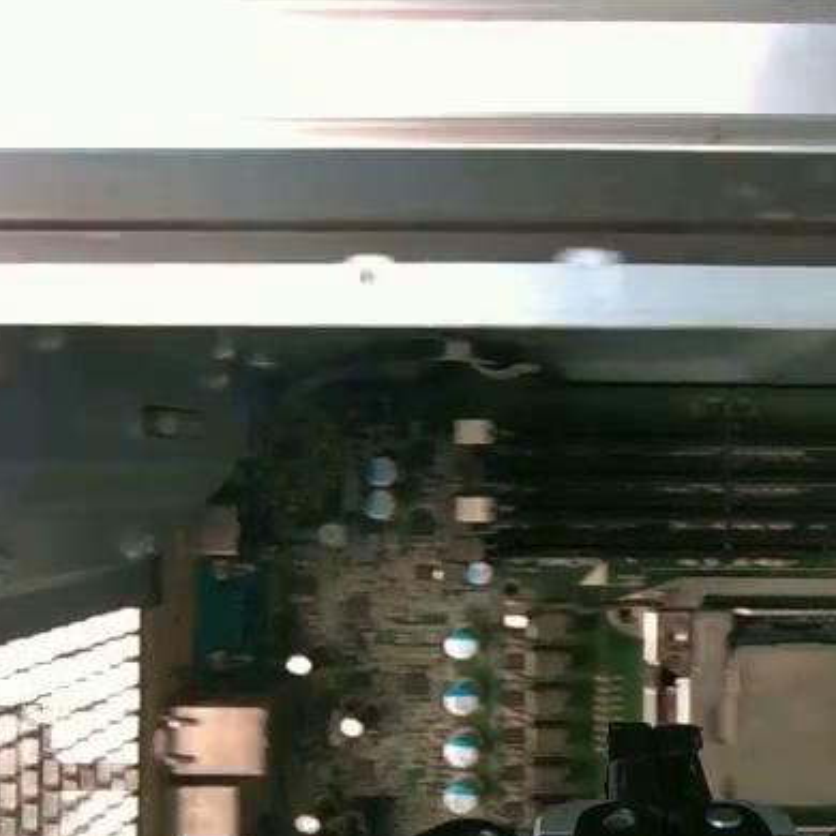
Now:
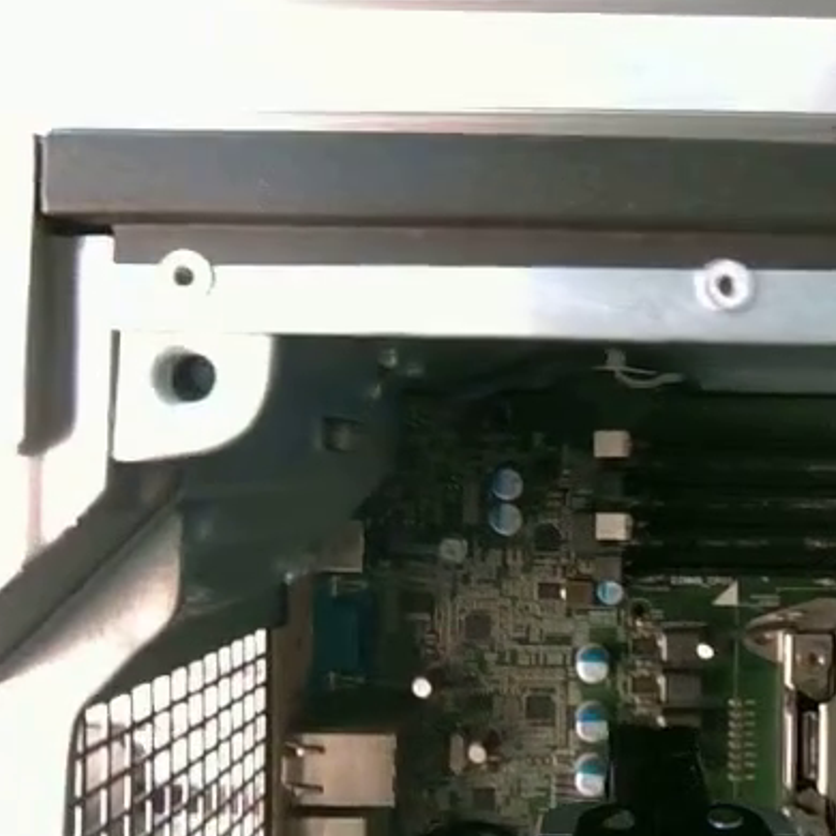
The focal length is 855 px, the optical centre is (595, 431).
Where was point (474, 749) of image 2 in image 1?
[348, 722]
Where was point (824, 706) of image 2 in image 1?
[684, 681]
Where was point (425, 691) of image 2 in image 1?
[304, 668]
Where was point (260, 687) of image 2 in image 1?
[131, 662]
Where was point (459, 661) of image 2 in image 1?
[339, 640]
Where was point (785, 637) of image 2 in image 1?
[649, 615]
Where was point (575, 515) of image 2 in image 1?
[449, 500]
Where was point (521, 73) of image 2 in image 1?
[409, 80]
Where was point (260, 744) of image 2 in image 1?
[130, 716]
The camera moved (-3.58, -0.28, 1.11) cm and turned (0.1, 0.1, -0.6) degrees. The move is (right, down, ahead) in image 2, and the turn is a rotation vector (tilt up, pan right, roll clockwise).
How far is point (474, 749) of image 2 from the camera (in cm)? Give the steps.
Match in image 1: (348, 722)
Lens distortion: small
Without the rotation = (348, 722) rotated by (-0.1, -0.1, 0.6) degrees = (343, 721)
Parallax in x = 343 − 474 = -131 px
Pixels from centre = 343 − 595 = -252 px
Depth = (focal length × move right − pixels from centre × move ahead) / parallax = (855 × (-3.58) − (-252) × 1.11) / (-131) = (-3060.9 − (-279.72)) / (-131) = -2781.18 / (-131) = 21.2 cm
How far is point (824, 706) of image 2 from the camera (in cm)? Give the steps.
Match in image 1: (684, 681)
Lens distortion: small
Without the rotation = (684, 681) rotated by (-0.1, -0.1, 0.6) degrees = (680, 683)
Parallax in x = 680 − 824 = -144 px
Pixels from centre = 680 − 595 = 85 px
Depth = (focal length × move right − pixels from centre × move ahead) / parallax = (855 × (-3.58) − 85 × 1.11) / (-144) = (-3060.9 − 94.35) / (-144) = -3155.25 / (-144) = 21.9 cm
